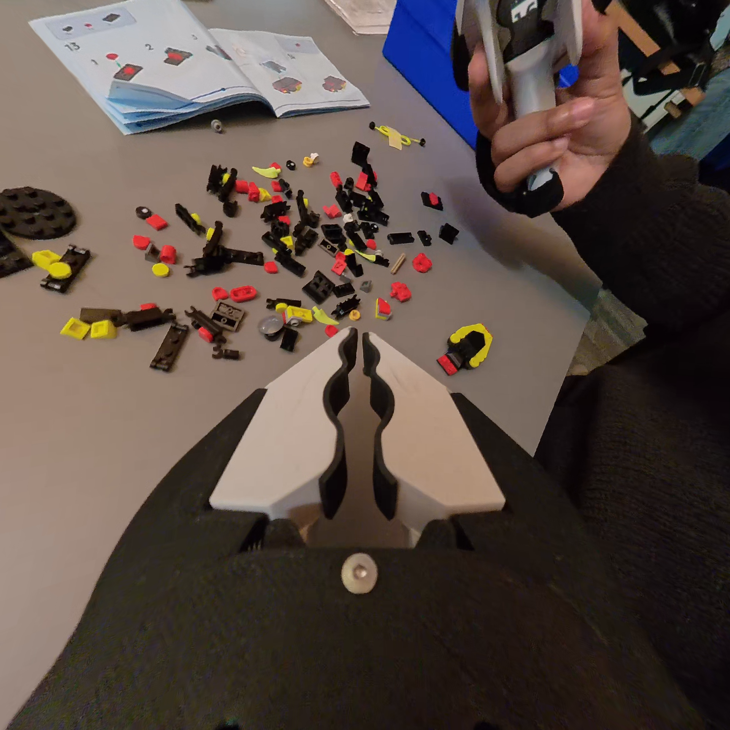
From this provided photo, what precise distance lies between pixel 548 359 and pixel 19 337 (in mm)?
380

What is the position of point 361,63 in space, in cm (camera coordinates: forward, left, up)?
(38.2, 0.5, 37.6)

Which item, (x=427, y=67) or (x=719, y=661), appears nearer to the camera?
(x=719, y=661)

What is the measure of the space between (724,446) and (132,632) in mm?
300

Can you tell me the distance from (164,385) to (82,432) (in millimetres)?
37

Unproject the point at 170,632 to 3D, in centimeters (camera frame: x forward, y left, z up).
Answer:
(4.4, 2.8, -3.8)

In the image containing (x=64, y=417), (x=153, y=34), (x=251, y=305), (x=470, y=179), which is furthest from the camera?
(x=470, y=179)

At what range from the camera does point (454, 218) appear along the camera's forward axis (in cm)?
33.5

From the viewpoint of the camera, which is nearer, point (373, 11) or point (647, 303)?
point (647, 303)

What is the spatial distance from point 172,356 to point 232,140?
19.2 centimetres

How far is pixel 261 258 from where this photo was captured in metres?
0.208

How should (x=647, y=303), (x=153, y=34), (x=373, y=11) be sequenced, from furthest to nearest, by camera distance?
(x=373, y=11)
(x=647, y=303)
(x=153, y=34)

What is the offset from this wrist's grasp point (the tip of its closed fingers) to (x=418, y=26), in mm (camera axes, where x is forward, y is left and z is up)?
(221, -65, 398)

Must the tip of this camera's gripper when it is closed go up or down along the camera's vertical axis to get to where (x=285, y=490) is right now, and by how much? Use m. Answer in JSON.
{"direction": "down", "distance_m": 0.042}

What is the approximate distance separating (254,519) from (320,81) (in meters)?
0.424

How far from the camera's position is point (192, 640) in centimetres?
4.3

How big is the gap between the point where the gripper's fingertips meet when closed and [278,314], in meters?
0.076

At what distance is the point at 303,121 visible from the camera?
11.45 inches

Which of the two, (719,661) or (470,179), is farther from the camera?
(470,179)

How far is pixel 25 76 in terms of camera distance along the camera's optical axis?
0.192 meters

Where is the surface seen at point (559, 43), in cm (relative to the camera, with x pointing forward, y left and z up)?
(18.6, -11.8, 19.5)

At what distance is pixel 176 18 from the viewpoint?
0.236 metres

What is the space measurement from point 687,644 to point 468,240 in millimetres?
330

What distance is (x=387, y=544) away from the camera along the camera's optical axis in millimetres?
173

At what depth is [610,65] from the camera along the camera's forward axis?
7.71 inches

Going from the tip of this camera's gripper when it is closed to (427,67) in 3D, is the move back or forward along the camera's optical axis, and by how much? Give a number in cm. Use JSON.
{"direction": "forward", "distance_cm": 24.2}

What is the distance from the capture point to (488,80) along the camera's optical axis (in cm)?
18.7
